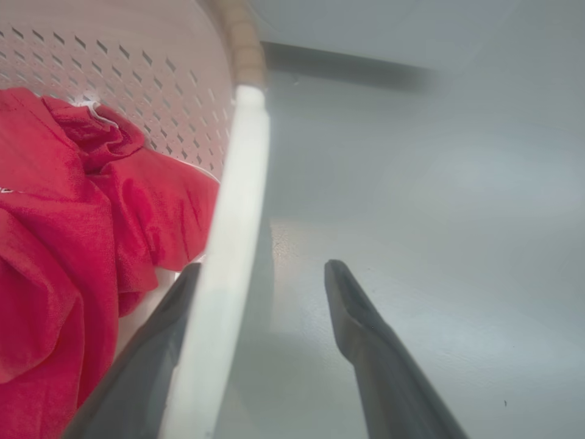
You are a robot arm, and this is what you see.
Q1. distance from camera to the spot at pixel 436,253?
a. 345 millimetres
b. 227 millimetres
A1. b. 227 millimetres

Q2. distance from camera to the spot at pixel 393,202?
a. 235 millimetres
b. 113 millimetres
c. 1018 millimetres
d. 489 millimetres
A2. a. 235 millimetres

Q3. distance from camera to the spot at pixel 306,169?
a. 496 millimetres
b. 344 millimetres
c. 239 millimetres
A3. c. 239 millimetres

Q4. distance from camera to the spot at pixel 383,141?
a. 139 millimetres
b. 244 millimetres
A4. b. 244 millimetres

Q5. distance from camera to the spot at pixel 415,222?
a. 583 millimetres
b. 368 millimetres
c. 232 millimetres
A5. c. 232 millimetres

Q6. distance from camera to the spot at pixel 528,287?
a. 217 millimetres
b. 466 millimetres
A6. a. 217 millimetres

